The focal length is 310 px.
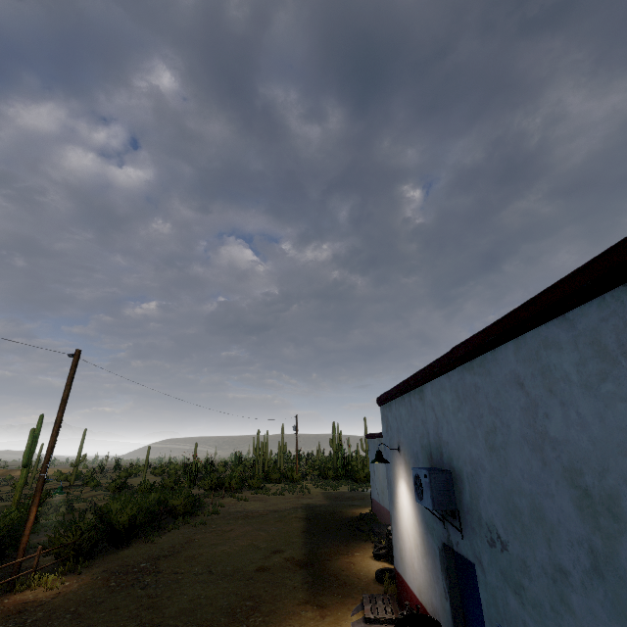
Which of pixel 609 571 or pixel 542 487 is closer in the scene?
pixel 609 571

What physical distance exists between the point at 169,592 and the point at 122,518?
22.4 ft

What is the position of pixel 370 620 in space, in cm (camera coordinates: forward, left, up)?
(718, -131, -703)

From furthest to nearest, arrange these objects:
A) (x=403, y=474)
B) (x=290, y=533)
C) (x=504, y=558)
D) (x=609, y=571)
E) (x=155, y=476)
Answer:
1. (x=155, y=476)
2. (x=290, y=533)
3. (x=403, y=474)
4. (x=504, y=558)
5. (x=609, y=571)

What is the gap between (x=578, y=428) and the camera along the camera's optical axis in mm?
2680

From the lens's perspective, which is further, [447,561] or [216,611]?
[216,611]

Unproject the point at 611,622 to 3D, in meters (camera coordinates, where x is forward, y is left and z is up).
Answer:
(2.39, -2.27, -2.36)

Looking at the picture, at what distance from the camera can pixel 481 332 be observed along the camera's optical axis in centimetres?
400

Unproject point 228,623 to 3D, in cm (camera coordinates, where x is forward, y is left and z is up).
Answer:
(711, 192, -703)

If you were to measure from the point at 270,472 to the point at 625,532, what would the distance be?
133 feet

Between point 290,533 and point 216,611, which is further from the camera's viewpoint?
point 290,533

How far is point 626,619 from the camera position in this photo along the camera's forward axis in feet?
7.48

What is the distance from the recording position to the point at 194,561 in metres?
11.2

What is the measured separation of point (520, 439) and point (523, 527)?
3.04 feet

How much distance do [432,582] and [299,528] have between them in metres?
11.3

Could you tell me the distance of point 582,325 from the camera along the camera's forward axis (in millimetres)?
2643

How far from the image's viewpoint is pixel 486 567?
13.2ft

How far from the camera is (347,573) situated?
384 inches

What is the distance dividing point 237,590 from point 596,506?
9.76m

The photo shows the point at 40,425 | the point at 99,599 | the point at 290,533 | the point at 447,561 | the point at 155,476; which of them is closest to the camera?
the point at 447,561

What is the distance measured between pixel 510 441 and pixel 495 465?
20.2 inches

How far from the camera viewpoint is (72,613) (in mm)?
7887

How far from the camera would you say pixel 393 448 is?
8258 millimetres
